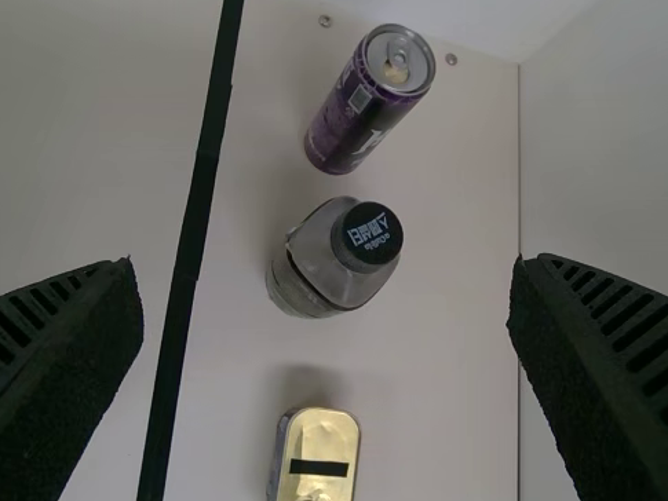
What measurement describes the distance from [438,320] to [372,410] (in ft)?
0.334

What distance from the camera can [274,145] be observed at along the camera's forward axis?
48.2cm

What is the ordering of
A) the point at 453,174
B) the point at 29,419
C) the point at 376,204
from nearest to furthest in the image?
the point at 29,419 < the point at 376,204 < the point at 453,174

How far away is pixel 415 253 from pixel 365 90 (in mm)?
186

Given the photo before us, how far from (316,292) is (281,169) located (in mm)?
167

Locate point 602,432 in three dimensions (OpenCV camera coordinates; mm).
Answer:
(35, 24, 69)

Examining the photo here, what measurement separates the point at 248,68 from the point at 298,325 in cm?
23.6

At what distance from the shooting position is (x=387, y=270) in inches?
13.52

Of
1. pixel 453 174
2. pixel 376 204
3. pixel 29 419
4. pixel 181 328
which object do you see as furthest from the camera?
pixel 453 174

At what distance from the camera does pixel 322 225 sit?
33.6 centimetres

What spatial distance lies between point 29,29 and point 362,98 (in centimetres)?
28.5

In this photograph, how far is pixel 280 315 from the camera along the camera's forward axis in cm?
45.1

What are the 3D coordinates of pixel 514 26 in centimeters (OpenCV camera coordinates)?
(18.5, -22.9, 53.7)

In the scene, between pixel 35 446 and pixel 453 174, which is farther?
pixel 453 174

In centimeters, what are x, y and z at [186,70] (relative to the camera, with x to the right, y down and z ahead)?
(-12.8, -15.6, 47.3)

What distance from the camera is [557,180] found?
0.501m

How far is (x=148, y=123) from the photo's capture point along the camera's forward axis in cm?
45.3

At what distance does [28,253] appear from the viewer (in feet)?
1.333

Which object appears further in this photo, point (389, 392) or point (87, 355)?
point (389, 392)

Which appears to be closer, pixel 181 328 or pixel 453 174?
pixel 181 328

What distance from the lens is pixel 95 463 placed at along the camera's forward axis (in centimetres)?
38.9

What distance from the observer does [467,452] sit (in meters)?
0.472

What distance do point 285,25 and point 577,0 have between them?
0.914 feet
